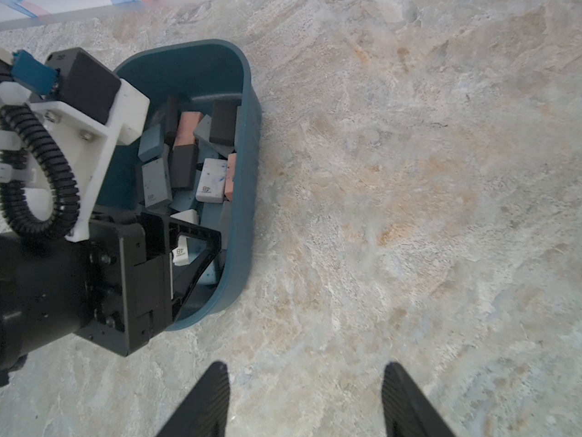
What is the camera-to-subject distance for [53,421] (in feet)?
1.034

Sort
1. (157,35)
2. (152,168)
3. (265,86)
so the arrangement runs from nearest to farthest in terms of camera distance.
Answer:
(152,168) < (265,86) < (157,35)

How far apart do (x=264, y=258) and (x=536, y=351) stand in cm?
22.5

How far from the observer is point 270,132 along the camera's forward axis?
1.074 feet

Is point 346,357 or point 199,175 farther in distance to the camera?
point 199,175

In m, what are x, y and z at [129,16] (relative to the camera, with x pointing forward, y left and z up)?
(0.437, 0.227, 0.267)

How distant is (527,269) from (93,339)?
11.81 inches

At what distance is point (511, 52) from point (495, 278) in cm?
20.2

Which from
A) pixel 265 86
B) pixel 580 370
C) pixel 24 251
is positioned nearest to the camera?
pixel 24 251

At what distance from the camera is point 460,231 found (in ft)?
0.830

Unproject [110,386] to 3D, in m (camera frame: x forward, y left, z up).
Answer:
(0.307, 0.168, -0.146)

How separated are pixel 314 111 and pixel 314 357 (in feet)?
0.722

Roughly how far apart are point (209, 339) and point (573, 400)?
28.3cm

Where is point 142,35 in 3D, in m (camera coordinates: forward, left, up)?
(0.419, 0.199, 0.231)

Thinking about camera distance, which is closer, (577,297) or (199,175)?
(577,297)

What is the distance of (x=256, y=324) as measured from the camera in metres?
0.282

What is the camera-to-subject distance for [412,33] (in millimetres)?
311

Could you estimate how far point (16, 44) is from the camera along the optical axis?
492 mm

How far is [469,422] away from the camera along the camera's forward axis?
22.2cm

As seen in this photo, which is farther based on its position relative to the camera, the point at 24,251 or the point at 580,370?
the point at 580,370

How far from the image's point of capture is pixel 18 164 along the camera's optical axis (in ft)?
0.513

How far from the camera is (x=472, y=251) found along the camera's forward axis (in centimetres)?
24.7

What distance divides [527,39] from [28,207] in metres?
0.406
